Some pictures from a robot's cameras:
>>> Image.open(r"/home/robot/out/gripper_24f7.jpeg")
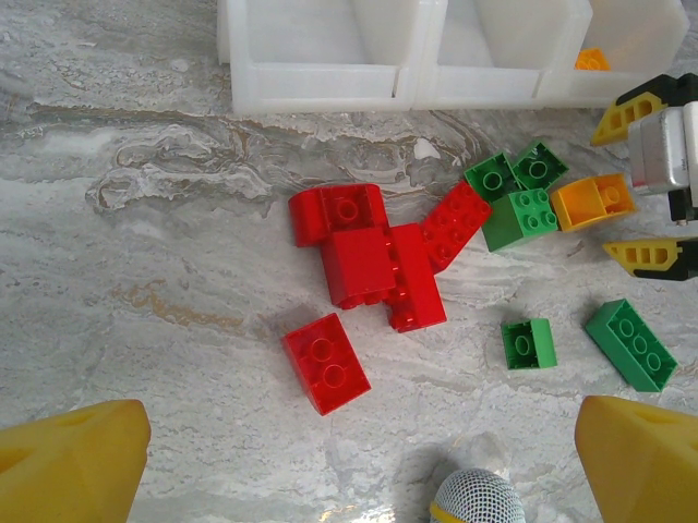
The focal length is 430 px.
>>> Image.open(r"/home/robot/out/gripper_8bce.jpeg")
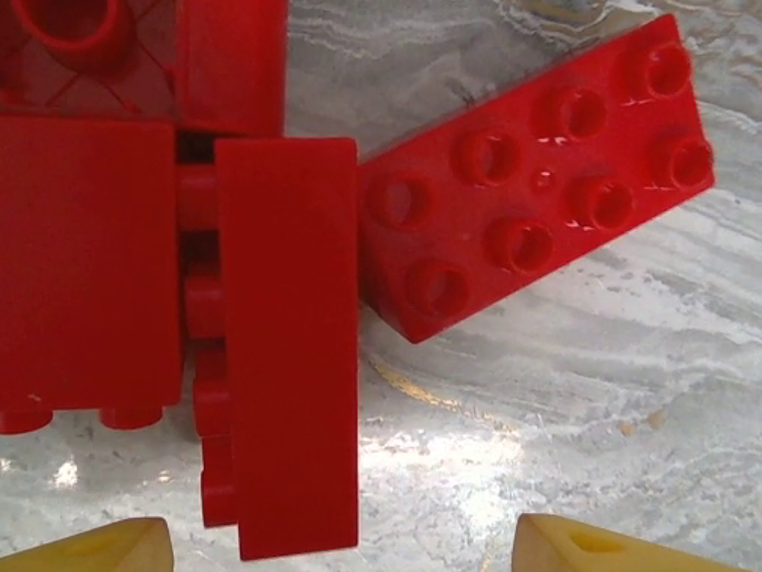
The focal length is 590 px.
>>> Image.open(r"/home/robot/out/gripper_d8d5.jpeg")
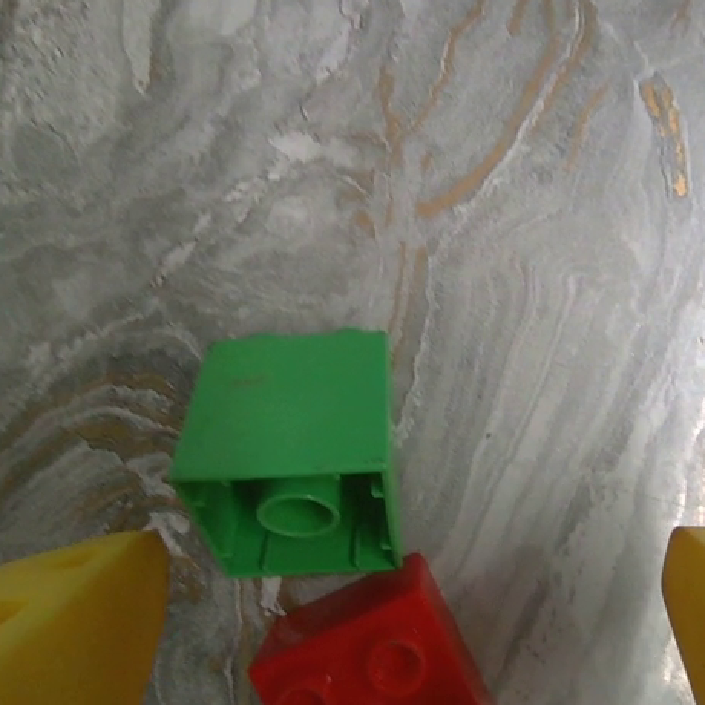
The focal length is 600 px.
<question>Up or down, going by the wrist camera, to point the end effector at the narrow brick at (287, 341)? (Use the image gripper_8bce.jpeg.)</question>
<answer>Up.</answer>
